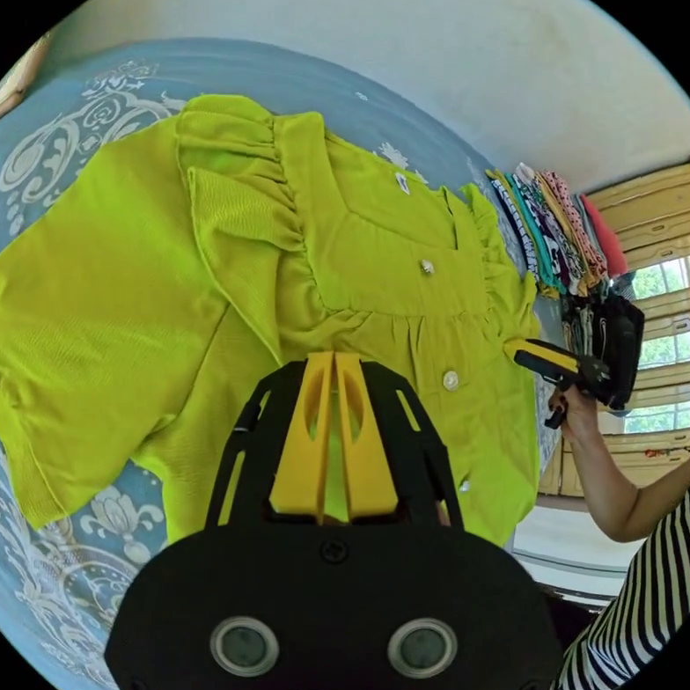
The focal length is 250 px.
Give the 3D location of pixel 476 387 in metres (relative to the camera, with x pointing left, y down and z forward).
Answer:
(-0.193, 0.059, 0.328)

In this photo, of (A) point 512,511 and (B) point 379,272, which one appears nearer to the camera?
(B) point 379,272

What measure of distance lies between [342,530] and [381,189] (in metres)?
0.344

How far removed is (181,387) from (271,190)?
16.4 cm

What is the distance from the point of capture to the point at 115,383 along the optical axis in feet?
0.349

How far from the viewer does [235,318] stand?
0.159 meters

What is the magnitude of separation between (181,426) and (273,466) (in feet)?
0.328

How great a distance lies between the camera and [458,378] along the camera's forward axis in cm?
30.1

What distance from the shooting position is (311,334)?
186 millimetres

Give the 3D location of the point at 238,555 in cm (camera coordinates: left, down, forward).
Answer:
(2.4, 4.7, 4.0)

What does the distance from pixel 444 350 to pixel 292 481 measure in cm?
26.9

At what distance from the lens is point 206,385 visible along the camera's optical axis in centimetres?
14.1

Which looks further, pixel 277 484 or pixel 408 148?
pixel 408 148

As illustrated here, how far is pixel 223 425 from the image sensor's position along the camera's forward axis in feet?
0.467

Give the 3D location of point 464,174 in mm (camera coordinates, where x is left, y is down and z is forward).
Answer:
(-299, -430, 499)

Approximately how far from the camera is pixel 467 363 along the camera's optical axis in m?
0.321

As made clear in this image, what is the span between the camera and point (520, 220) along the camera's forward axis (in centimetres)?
60.5

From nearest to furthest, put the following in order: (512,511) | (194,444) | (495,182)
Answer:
(194,444) → (512,511) → (495,182)

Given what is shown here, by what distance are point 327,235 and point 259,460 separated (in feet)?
0.642

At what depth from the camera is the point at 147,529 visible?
0.335 ft

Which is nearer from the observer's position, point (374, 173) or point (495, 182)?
point (374, 173)

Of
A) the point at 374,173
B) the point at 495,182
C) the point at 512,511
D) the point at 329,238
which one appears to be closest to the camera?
the point at 329,238

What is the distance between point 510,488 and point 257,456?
49.8 centimetres
